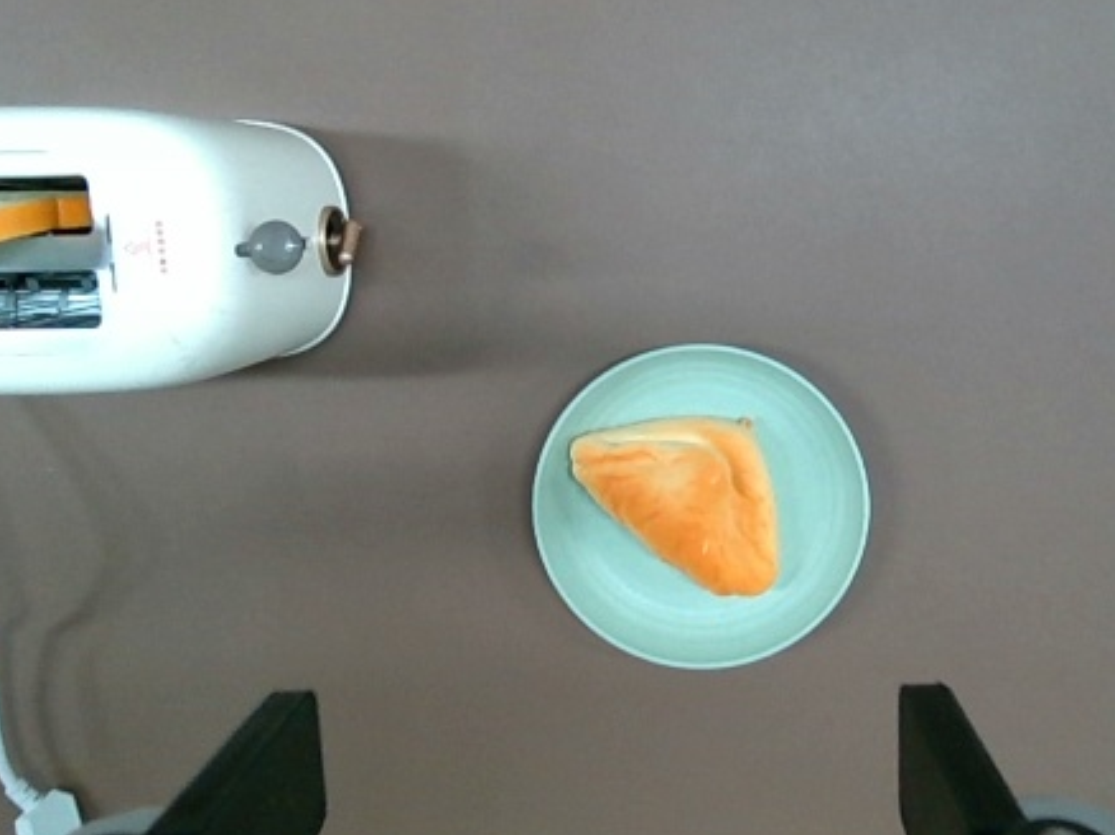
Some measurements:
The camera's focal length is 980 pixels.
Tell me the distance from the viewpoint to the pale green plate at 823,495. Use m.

0.59 metres

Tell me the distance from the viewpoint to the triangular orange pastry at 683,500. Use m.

0.56 metres

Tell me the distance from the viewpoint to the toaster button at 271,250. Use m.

0.44 metres

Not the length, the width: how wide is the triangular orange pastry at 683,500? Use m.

0.09 metres

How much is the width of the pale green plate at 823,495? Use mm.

202 millimetres

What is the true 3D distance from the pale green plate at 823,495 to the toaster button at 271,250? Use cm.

34 centimetres

